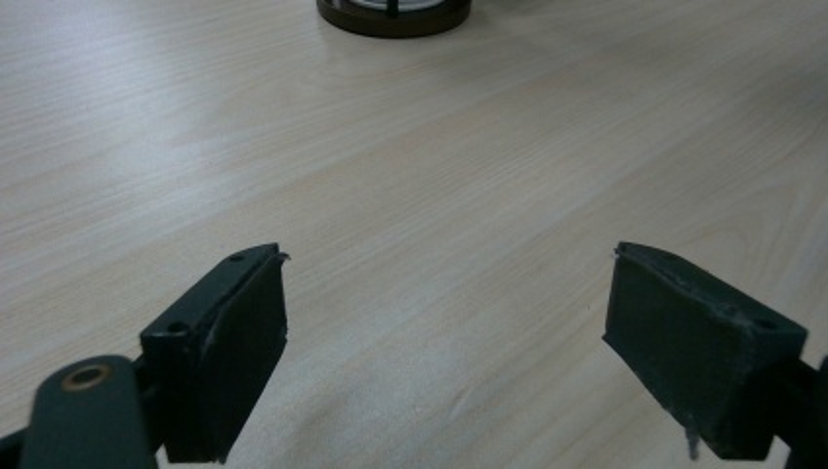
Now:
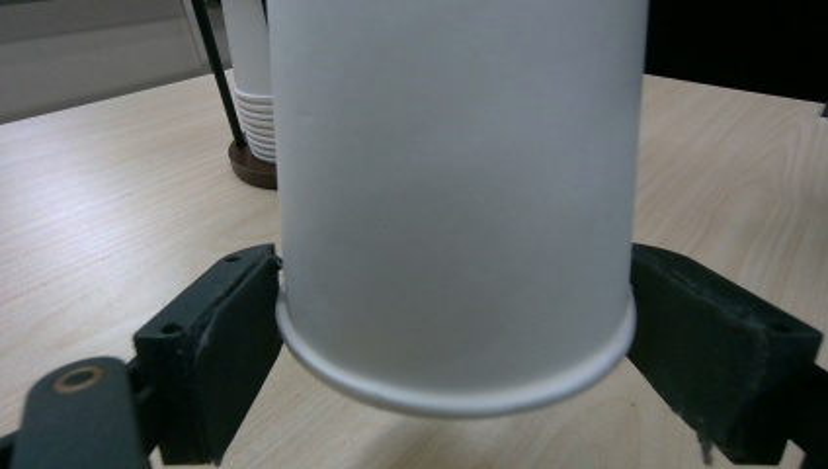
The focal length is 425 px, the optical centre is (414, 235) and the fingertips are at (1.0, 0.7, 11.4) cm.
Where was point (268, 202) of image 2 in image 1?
[350, 48]
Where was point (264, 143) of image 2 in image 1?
out of view
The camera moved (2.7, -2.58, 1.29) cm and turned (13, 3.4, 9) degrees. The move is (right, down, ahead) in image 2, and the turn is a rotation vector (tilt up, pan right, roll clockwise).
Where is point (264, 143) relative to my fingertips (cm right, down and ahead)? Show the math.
In image 1: out of view, so can't triangulate
Depth ~ 27.0 cm
Right of the camera = (x - centre x) * depth / focal length = (264 - 414) * 27.0 / 425 = -9.5 cm
Down from the camera = (y - centre y) * depth / focal length = (143 - 235) * 27.0 / 425 = -5.8 cm
Offset = (right, down, depth) - fingertips = (-9.5, -5.8, 27.0) - (1.0, 0.7, 11.4) = (-10.5, -6.5, 15.6) cm
Between the fingers? no
